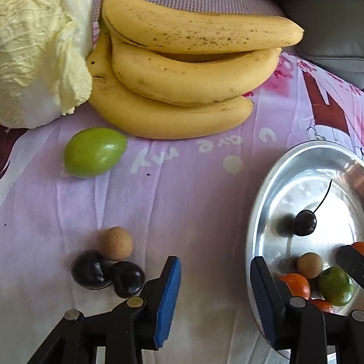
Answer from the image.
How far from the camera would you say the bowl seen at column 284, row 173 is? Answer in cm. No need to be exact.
about 18 centimetres
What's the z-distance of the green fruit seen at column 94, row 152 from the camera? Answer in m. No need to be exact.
about 0.15 metres
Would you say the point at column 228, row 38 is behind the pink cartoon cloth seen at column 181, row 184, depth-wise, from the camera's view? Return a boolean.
false
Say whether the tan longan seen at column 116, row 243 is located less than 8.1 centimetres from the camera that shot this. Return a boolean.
false
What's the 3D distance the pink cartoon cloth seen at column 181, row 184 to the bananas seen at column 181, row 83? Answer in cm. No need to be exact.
about 8 centimetres
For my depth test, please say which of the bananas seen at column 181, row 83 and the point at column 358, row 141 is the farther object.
the point at column 358, row 141
